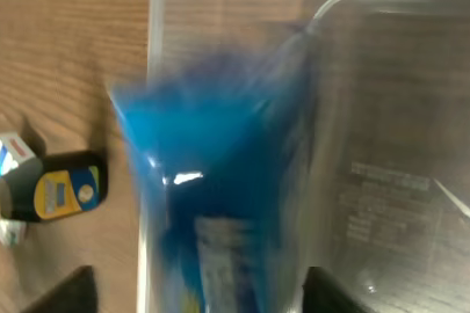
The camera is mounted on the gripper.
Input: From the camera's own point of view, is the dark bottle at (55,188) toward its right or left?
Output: left
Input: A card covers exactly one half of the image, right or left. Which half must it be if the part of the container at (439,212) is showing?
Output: left
